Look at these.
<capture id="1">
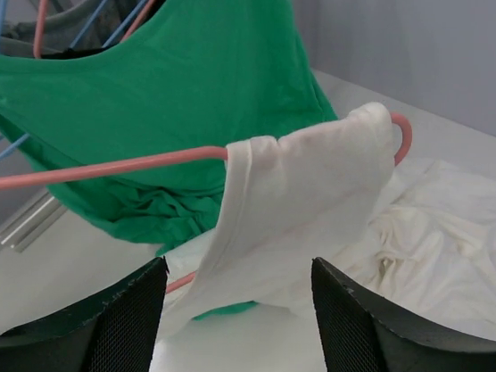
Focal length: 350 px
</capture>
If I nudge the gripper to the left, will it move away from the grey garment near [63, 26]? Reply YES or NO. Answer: NO.
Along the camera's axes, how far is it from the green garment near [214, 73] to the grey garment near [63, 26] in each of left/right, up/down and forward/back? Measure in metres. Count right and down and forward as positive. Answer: [-0.139, -0.026, -0.049]
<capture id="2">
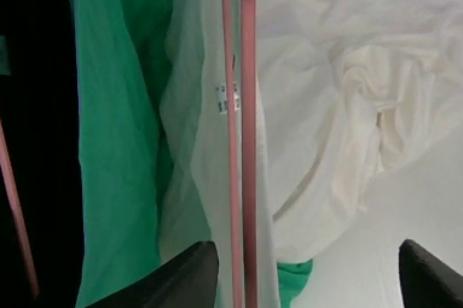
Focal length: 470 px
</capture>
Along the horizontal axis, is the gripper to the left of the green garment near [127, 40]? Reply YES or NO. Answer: NO.
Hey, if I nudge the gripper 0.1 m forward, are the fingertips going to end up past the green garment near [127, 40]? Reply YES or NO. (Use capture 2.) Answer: NO.
